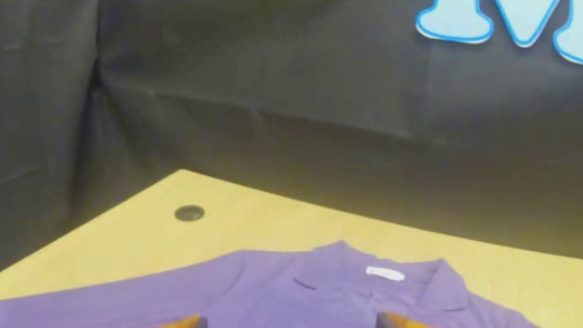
Determine whether the spot at [277, 322] is positioned at a distance of less than 0.6 meters from the camera. Write 1 for yes and 0 for no.
1

Measure the straight-line distance from the long sleeve @ [67, 314] to the spot at [382, 121]. Measure in m.
about 0.548 meters

What distance is the spot at [546, 75] from the camera at in m?
about 0.388 meters

Check the photo: how much farther is the spot at [48, 113] than the long sleeve @ [67, 314] in m?
about 0.443 meters

whats closer to the camera the spot at [295, 55] or the spot at [484, 156]
the spot at [484, 156]

From the viewpoint of this shot, is the spot at [337, 29] under 0.4 meters away? Write 1 for yes and 0 for no.
0

